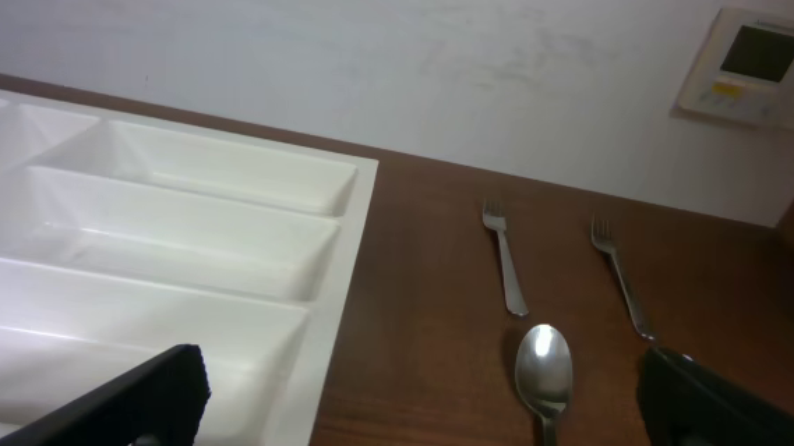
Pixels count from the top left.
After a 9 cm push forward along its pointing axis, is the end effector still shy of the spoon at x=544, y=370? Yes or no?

Yes

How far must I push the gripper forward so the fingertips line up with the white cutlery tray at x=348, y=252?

0.202 m

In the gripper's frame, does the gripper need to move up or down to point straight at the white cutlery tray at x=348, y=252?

Down

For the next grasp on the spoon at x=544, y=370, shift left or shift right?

Right

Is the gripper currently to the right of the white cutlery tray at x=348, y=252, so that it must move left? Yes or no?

Yes

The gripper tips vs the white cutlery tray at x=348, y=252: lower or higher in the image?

Lower

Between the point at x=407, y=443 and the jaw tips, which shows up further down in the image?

The point at x=407, y=443

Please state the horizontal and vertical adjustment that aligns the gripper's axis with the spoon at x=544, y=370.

0.084 m to the right and 0.157 m down

